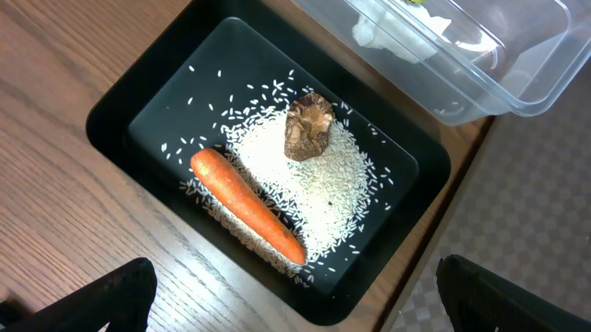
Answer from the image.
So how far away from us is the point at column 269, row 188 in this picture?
11 in

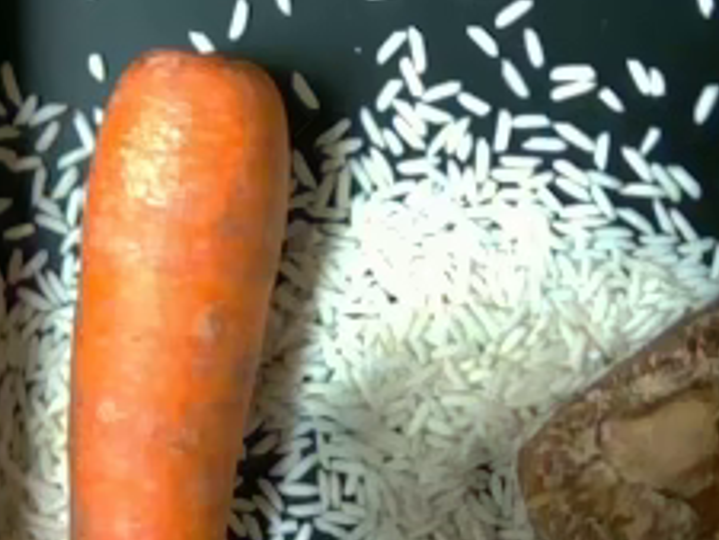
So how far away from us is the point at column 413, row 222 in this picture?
7 in

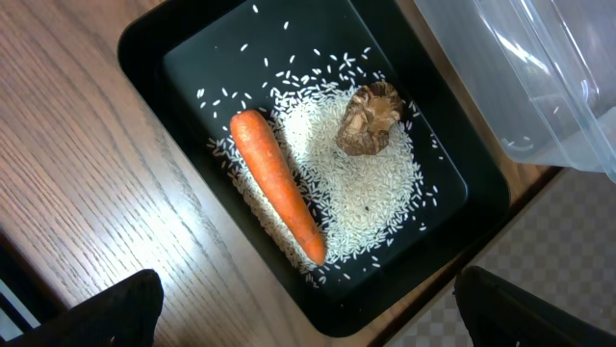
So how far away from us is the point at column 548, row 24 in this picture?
11 in

